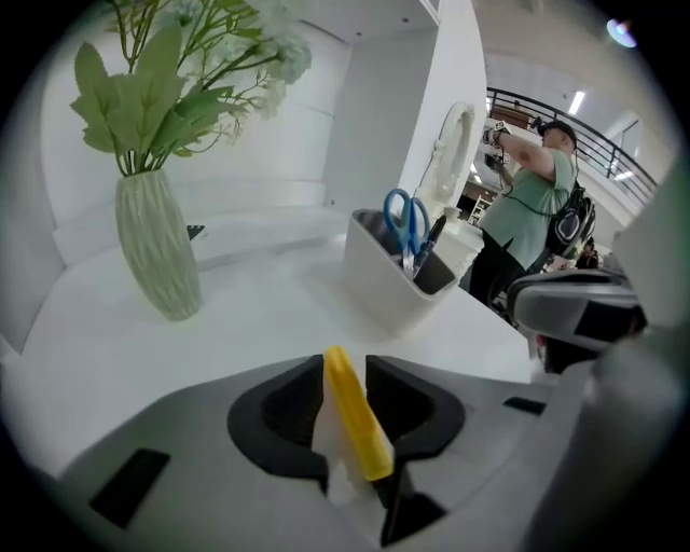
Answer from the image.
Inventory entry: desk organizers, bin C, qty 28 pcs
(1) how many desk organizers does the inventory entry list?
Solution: The entry lists 28 pcs.
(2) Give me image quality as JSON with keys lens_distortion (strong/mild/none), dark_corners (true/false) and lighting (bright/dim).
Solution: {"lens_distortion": "strong", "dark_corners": true, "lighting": "bright"}
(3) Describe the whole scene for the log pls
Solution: A gripper holds a yellow marker-like object over a white tabletop, with a vase of artificial-looking flowers and a holder containing blue-handled scissors and a pen behind it. In the background on the right, a person in a light green shirt and dark cap stands with a backpack, near a railing on an upper level.
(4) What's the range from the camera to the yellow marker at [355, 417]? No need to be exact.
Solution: Maybe 0.09 metres.
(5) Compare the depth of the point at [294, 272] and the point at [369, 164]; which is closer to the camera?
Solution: The closer one is the point at [294, 272].
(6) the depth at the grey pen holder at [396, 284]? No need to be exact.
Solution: The camera is 0.14 metres from the grey pen holder at [396, 284].
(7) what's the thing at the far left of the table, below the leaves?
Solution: A pale green ribbed vase
